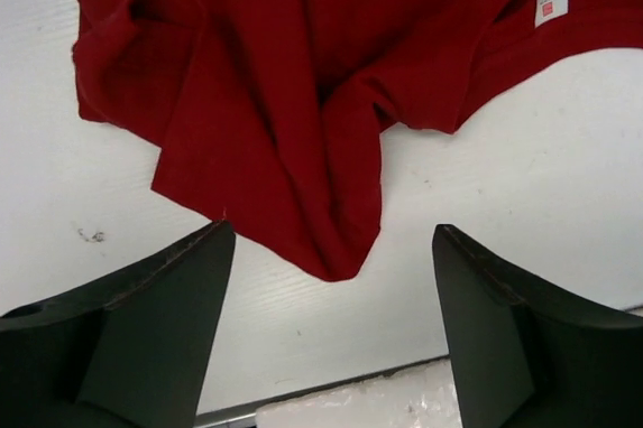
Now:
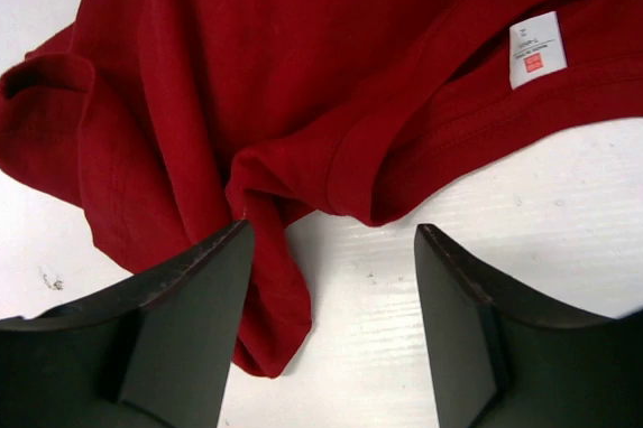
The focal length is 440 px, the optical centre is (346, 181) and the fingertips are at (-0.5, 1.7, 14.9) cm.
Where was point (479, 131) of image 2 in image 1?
[513, 60]
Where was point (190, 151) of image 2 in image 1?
[299, 79]
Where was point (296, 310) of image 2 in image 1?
[372, 217]
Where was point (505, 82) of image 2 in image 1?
[531, 22]
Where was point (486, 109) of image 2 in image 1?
[517, 43]
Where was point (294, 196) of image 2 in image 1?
[398, 111]
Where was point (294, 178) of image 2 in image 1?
[405, 96]
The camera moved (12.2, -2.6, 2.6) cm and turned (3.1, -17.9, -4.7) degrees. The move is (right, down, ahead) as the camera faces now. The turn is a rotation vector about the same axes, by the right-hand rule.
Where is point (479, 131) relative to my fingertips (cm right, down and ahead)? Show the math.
Same point in image 1: (513, 60)
Lens distortion: small
With the camera's turn undone = (513, 60) rotated by (-3.1, 17.9, 4.7) degrees = (705, 87)
Disparity in x = 705 - 479 = 226 px
Pixels from centre = 705 - 346 = 359 px
Depth = (focal length * move right - pixels from centre * move ahead) / disparity = (440 * 12.2 - 359 * 2.6) / 226 = (5368 - 933.4) / 226 = 4434.6 / 226 = 19.6 cm
Right of the camera = (x - centre x) * depth / focal length = (479 - 346) * 19.6 / 440 = 5.9 cm
Down from the camera = (y - centre y) * depth / focal length = (131 - 181) * 19.6 / 440 = -2.2 cm
From the fingertips = (right, down, depth) - fingertips = (5.9, -2.2, 19.6) - (-0.5, 1.7, 14.9) = (6.4, -3.9, 4.7) cm
Between the fingers? no
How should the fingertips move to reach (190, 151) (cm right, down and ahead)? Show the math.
Same point in image 1: (299, 79)
Lens distortion: small
With the camera's turn undone = (299, 79) rotated by (-3.1, 17.9, 4.7) degrees = (445, 104)
Disparity in x = 445 - 190 = 255 px
Pixels from centre = 445 - 346 = 99 px
Depth = (focal length * move right - pixels from centre * move ahead) / disparity = (440 * 12.2 - 99 * 2.6) / 255 = (5368 - 257.4) / 255 = 5110.6 / 255 = 20.0 cm
Right of the camera = (x - centre x) * depth / focal length = (190 - 346) * 20.0 / 440 = -7.1 cm
Down from the camera = (y - centre y) * depth / focal length = (151 - 181) * 20.0 / 440 = -1.4 cm
From the fingertips = (right, down, depth) - fingertips = (-7.1, -1.4, 20.0) - (-0.5, 1.7, 14.9) = (-6.6, -3.1, 5.1) cm
Between the fingers? no
